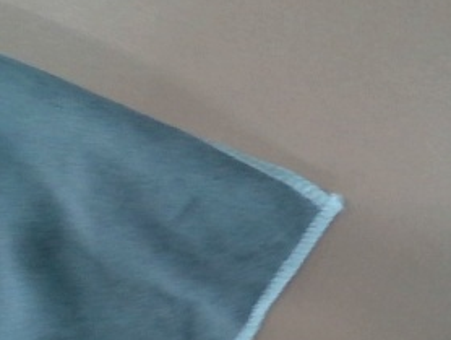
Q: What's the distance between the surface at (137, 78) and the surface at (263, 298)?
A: roughly 11.0 cm
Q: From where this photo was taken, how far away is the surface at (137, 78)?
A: roughly 26.8 cm
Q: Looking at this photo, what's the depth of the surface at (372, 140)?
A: roughly 27.2 cm
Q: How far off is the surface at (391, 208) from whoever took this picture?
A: roughly 27.5 cm
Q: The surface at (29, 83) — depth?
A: roughly 26.4 cm
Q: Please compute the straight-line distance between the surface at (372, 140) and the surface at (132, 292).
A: roughly 12.4 cm
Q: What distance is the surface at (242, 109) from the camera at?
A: roughly 27.0 cm
